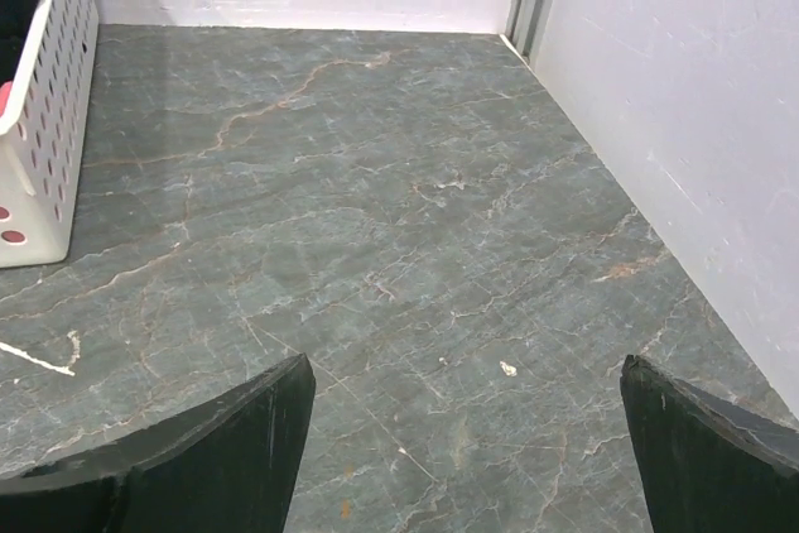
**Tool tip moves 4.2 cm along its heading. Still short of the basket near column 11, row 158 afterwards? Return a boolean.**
True

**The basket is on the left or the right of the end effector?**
left

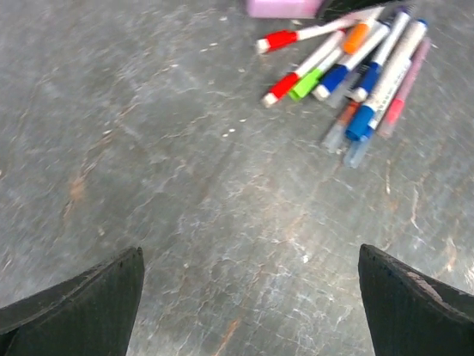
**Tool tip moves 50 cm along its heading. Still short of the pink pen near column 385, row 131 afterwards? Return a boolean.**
False

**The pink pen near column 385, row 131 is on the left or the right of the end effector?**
right

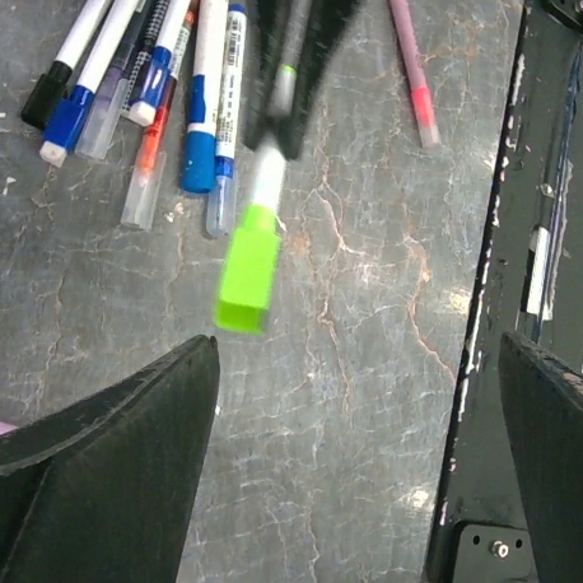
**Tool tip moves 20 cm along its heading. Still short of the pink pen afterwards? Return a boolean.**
True

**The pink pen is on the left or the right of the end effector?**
right

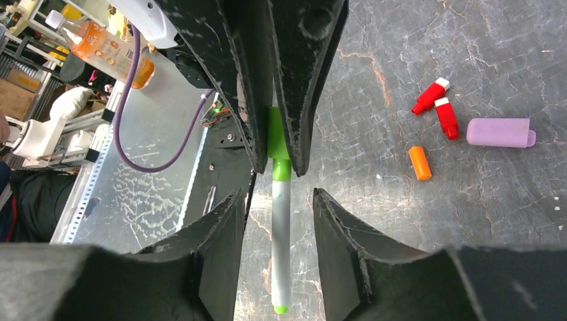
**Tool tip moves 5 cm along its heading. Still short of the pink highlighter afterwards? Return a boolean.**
True

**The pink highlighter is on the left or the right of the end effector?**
right

